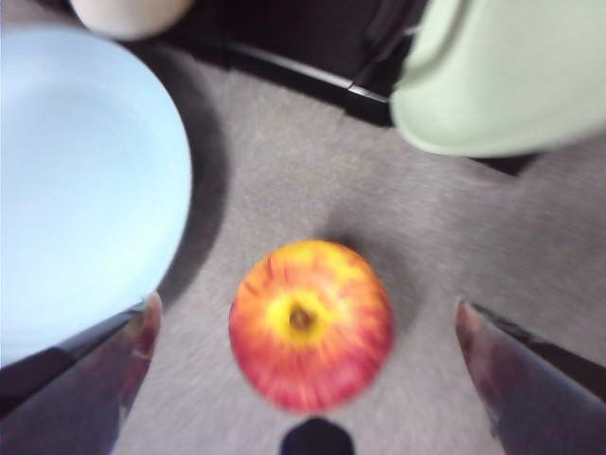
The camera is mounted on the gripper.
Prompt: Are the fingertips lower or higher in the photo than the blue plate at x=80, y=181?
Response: In the photo, the fingertips appear lower than the blue plate at x=80, y=181.

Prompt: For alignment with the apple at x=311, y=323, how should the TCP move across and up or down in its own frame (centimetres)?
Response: The sideways and vertical offset from the gripper's axis to the apple at x=311, y=323 is 0.1 centimetres right and 2.3 centimetres down.

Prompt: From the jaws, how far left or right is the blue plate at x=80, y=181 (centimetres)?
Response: The arm's lateral step to align the jaws with the blue plate at x=80, y=181 is 13.1 centimetres left.

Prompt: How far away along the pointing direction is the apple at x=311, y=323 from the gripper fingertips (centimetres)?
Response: The remaining forward travel before the fingers are even with the apple at x=311, y=323 is 2.6 centimetres.

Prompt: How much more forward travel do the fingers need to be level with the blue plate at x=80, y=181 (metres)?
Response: Moving straight along its axis, the tool tip reaches the level of the blue plate at x=80, y=181 after 0.123 metres.

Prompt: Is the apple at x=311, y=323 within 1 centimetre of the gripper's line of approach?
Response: No

